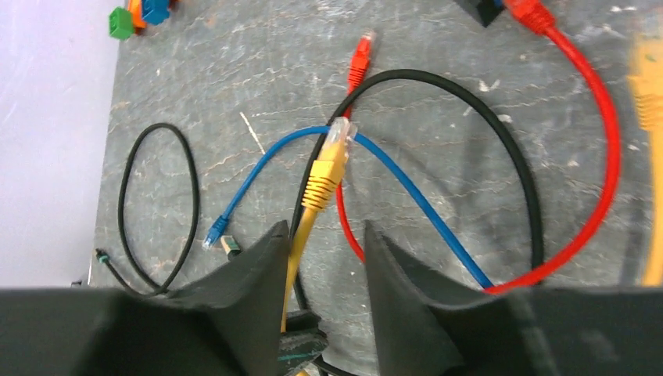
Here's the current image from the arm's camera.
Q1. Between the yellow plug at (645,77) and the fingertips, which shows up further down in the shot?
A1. the fingertips

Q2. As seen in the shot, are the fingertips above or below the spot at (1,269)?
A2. above

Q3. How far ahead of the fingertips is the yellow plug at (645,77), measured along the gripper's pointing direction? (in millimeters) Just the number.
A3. 72

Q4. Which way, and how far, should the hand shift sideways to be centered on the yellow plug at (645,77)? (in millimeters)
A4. right by 163

